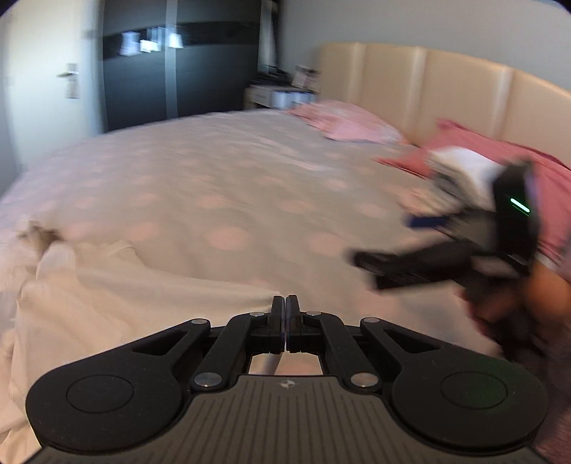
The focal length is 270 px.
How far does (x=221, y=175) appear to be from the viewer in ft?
2.324

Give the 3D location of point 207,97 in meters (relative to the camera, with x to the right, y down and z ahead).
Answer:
(-0.755, -1.323, 2.163)

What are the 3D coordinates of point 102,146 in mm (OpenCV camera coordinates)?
(-897, -446, 996)

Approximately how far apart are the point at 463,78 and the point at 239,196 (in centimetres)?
107.7

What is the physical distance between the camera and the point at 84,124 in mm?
1692

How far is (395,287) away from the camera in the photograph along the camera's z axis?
199 millimetres

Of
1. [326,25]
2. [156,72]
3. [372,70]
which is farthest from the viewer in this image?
[156,72]

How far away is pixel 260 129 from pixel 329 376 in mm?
1237

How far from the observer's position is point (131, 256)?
401 mm

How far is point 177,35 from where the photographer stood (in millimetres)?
1690

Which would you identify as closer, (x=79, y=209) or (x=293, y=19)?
(x=79, y=209)

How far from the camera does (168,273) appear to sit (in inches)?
15.05

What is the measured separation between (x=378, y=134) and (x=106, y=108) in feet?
7.410

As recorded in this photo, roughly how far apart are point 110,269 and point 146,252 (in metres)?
0.075

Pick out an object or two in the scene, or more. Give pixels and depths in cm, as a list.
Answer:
- cream garment (118, 296): 33.1 cm

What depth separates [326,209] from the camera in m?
0.582

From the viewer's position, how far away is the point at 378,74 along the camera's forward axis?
48.23 inches

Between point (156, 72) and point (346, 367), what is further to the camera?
point (156, 72)
